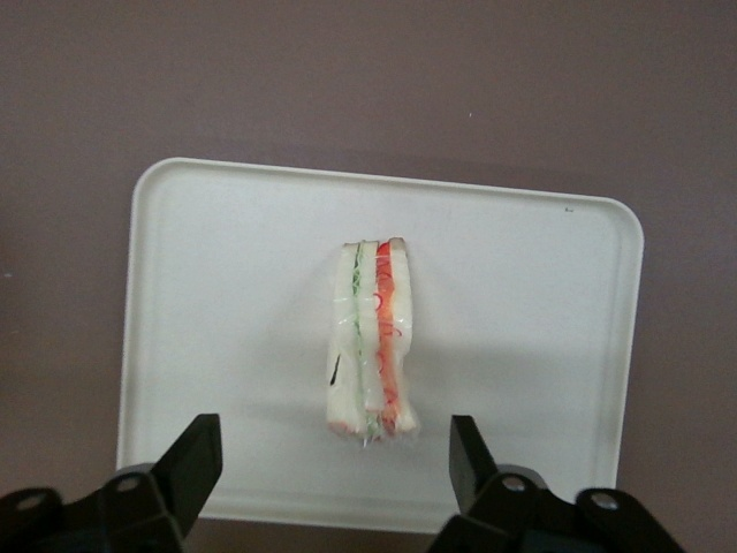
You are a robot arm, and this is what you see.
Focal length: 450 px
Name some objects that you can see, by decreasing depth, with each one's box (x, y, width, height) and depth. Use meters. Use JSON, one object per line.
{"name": "white tray", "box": [117, 159, 526, 373], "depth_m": 0.329}
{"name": "wrapped sandwich", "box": [327, 238, 91, 206], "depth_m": 0.262}

